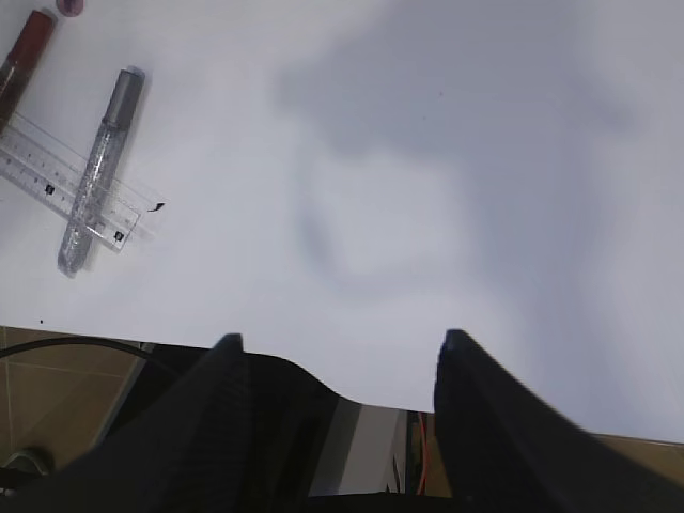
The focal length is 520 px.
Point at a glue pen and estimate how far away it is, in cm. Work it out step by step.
Pixel: (100, 168)
Opposite edges: (65, 273), (134, 69)
Apparent span = sqrt((134 - 65)**2 + (273 - 69)**2) = 215 px
Real span ~ 13.0 cm
Distance = focal length * real span / apparent span = 520 * 13.0 / 215 = 31.4 cm
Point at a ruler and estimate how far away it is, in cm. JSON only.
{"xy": [36, 162], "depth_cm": 31.7}
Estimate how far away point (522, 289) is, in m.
0.298
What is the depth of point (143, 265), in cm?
32.7
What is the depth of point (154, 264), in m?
0.326
